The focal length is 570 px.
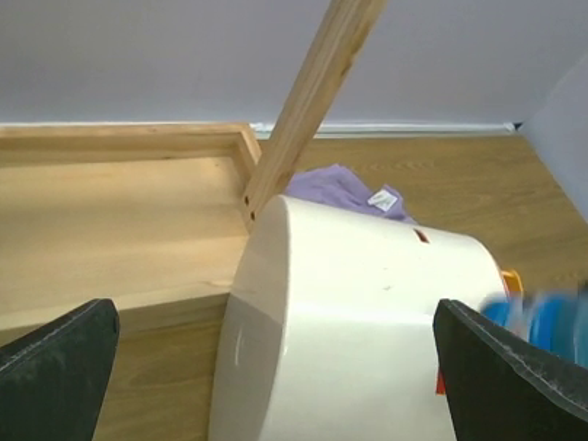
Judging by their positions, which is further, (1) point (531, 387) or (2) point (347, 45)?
(2) point (347, 45)

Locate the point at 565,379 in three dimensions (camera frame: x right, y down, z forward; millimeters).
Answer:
(43, 25, 89)

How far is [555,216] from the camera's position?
0.942 metres

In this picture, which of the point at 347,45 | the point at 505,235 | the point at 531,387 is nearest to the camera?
the point at 531,387

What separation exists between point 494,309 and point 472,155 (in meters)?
0.712

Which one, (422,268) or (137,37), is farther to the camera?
(137,37)

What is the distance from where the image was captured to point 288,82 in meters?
0.786

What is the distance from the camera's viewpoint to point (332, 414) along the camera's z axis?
0.348m

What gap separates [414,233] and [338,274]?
8.8 cm

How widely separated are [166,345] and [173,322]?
0.024m

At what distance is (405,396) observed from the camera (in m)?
0.356

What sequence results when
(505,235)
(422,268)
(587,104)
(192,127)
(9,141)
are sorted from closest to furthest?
1. (422,268)
2. (9,141)
3. (192,127)
4. (505,235)
5. (587,104)

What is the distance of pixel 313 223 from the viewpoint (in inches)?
15.61

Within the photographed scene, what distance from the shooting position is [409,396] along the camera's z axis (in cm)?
35.6

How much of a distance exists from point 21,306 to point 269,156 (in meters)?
0.290

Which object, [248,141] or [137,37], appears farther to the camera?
[248,141]

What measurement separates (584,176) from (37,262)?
2.944 ft

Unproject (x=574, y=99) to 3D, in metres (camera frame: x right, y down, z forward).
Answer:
(0.499, -0.215, 1.012)

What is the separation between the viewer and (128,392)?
526 millimetres

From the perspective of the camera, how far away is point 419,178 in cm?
87.5

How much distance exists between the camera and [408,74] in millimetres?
864

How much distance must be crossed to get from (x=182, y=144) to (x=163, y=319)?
9.30 inches

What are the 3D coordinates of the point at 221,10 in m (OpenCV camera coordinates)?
(-0.082, -0.238, 0.656)
